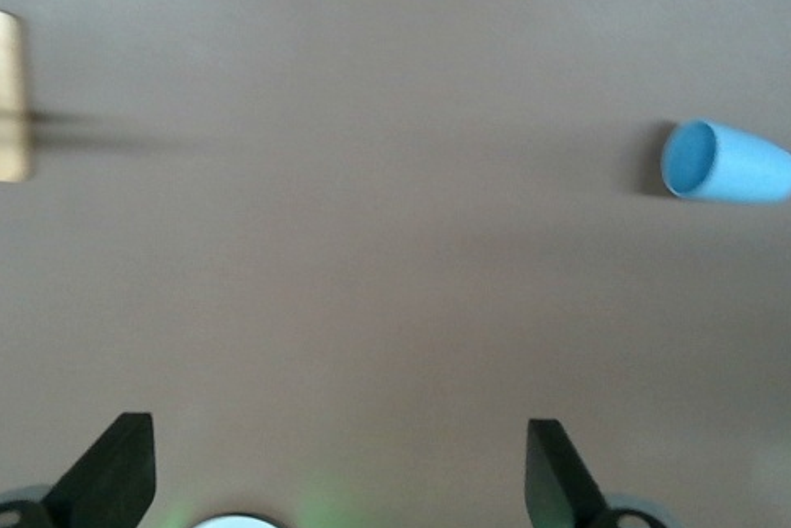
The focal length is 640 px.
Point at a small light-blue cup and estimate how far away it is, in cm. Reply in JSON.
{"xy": [715, 162], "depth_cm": 59.5}
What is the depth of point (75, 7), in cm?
58.5
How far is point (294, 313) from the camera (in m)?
0.673
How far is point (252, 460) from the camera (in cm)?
71.4
